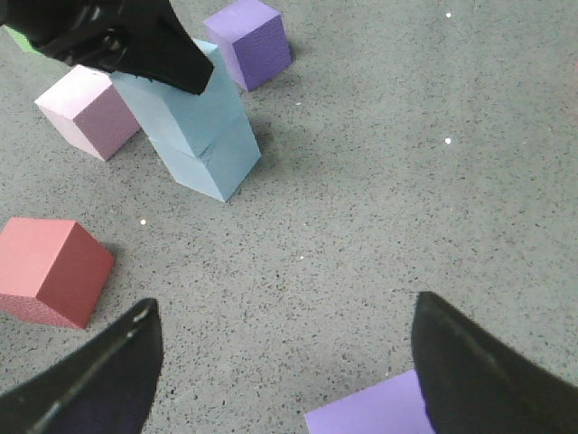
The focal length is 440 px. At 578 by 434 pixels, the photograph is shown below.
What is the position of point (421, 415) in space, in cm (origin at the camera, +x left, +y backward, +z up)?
(-6.5, -21.6, -10.0)

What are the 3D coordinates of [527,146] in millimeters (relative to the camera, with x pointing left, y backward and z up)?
(-197, -365, 48)

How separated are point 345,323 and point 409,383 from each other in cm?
8.8

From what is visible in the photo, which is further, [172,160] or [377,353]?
[172,160]

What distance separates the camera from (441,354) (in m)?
0.10

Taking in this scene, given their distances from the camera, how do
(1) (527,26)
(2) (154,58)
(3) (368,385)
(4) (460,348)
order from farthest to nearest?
(1) (527,26) > (3) (368,385) > (2) (154,58) > (4) (460,348)

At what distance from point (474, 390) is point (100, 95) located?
16.42 inches

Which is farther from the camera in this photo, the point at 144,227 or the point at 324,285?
the point at 144,227

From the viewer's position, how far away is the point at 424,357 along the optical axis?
0.350 feet

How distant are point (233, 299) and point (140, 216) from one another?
12.8 centimetres

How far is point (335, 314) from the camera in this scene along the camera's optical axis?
31.5cm

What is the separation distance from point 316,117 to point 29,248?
0.27m

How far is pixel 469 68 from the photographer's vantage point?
1.410 feet

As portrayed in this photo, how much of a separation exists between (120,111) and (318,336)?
0.969ft

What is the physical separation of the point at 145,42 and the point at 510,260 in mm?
276

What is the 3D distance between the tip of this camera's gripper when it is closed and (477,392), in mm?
47

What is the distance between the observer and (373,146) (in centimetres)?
39.7

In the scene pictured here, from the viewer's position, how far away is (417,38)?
47.0 centimetres

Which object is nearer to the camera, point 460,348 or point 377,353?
point 460,348

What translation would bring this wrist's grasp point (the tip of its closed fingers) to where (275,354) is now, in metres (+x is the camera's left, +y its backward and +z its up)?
(0.010, -0.190, -0.070)

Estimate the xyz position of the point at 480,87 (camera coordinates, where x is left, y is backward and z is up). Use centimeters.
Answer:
(-17.8, -41.3, 11.0)

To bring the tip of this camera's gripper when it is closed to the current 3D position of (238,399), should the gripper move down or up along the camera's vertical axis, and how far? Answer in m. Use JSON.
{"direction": "down", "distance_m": 0.095}

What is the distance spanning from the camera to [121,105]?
44.3 centimetres

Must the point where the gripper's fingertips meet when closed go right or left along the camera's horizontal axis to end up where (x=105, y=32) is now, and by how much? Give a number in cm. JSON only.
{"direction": "left", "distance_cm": 9.9}

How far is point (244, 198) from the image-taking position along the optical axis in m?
0.39

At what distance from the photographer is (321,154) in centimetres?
40.3

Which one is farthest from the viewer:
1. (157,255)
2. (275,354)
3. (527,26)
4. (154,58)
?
(527,26)
